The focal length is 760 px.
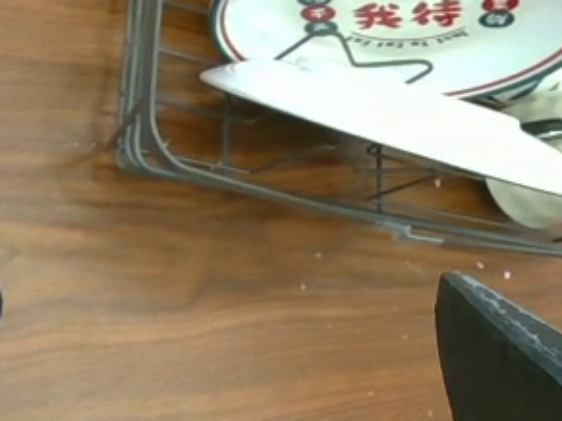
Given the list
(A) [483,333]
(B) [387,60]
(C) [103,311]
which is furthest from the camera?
(B) [387,60]

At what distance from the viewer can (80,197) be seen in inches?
15.18

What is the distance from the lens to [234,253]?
430mm

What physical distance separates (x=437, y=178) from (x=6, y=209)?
28.9cm

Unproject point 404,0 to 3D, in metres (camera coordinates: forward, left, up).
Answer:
(0.384, -0.063, 0.108)

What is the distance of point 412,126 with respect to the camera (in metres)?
0.323

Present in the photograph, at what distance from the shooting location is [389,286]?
48.6 cm

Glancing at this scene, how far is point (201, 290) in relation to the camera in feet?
1.362

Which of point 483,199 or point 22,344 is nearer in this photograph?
point 22,344

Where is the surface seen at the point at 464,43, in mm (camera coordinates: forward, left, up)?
(427, -104, 95)

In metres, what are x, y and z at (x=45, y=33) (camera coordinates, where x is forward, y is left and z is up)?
(0.389, 0.125, 0.094)

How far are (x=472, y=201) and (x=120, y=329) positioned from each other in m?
0.271

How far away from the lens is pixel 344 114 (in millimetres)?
315

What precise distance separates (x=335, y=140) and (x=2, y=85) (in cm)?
20.6

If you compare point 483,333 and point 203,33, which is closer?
point 483,333

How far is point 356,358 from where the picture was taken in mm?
463

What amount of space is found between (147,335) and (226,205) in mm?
86

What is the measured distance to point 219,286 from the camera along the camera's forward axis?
0.421 metres

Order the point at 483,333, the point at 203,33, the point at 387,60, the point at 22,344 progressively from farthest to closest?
the point at 203,33 > the point at 387,60 > the point at 22,344 > the point at 483,333

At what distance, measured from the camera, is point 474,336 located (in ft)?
0.408

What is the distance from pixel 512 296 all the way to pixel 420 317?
9.1 cm

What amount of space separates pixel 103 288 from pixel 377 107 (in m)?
0.169

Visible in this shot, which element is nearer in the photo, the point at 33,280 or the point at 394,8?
the point at 33,280
